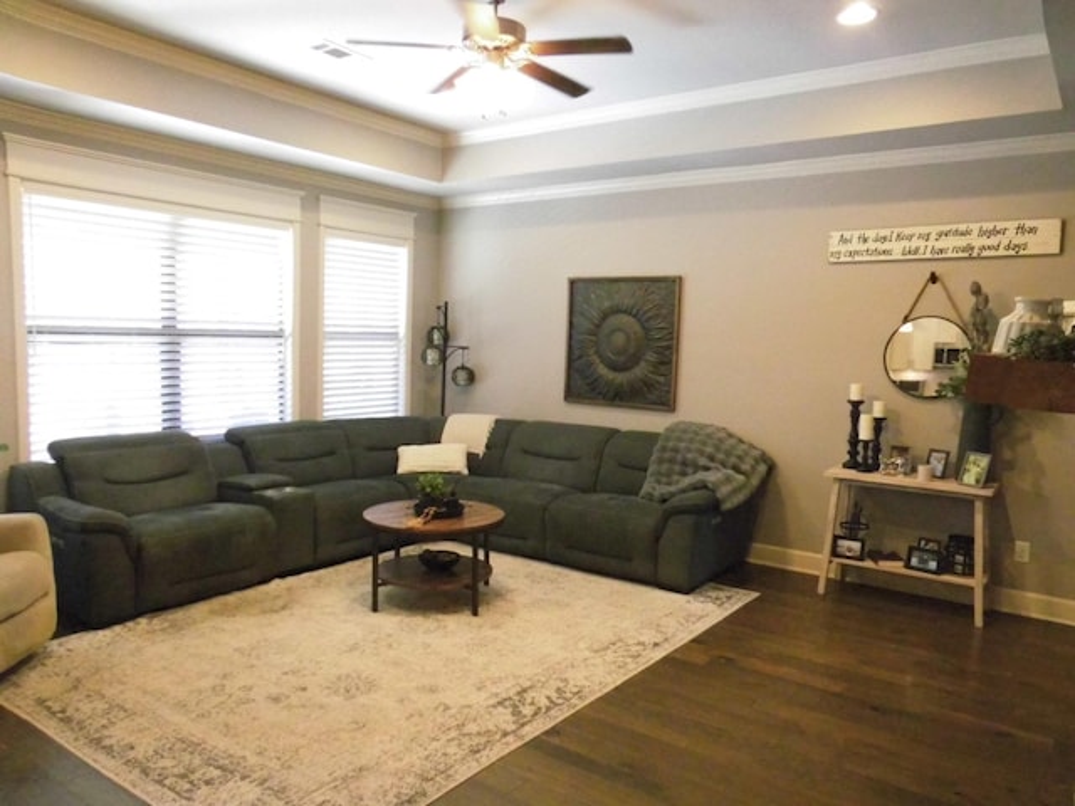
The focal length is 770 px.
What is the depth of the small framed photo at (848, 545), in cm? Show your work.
Endpoints: (832, 548), (865, 548)
Real size ≈ 19.5 cm
Apparent size = 865 − 832 = 33 px
Depth = focal length × real size / apparent size = 770 × 19.5 / 33 = 455.0 cm
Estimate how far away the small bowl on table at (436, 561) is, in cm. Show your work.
Endpoints: (417, 557), (460, 559)
Real size ≈ 23.2 cm
Apparent size = √((460 − 417)² + (559 − 557)²) = 43 px
Depth = focal length × real size / apparent size = 770 × 23.2 / 43 = 415.4 cm
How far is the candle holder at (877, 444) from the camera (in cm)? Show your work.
Endpoints: (879, 417), (876, 471)
Real size ≈ 31.7 cm
Apparent size = √((879 − 876)² + (471 − 417)²) = 54 px
Depth = focal length × real size / apparent size = 770 × 31.7 / 54 = 452.0 cm
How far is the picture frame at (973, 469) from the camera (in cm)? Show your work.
Endpoints: (979, 451), (970, 486)
Real size ≈ 19.0 cm
Apparent size = √((979 − 970)² + (486 − 451)²) = 36 px
Depth = focal length × real size / apparent size = 770 × 19.0 / 36 = 406.4 cm
